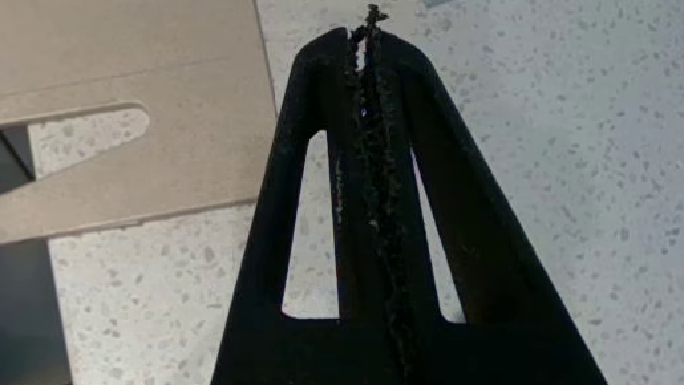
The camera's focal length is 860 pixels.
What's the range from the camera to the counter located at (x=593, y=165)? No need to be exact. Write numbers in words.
Thirty-four centimetres.
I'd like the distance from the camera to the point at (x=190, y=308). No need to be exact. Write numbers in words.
Thirty-one centimetres.
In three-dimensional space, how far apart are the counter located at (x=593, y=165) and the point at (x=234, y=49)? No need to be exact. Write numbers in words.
Fifteen centimetres.
